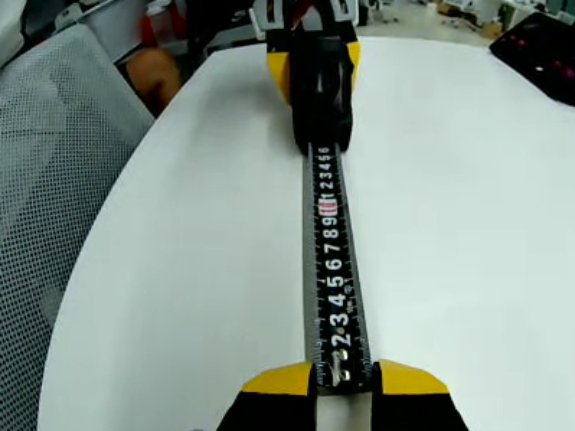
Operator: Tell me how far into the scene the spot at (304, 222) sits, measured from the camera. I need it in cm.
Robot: 18.9 centimetres
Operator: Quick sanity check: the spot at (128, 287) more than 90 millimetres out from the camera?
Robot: yep
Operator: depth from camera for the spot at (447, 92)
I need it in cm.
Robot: 30.3 centimetres
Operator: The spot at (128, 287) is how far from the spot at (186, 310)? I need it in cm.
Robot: 4.9 centimetres
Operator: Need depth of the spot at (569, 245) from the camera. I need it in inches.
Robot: 5.3 inches
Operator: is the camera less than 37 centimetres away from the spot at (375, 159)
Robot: yep
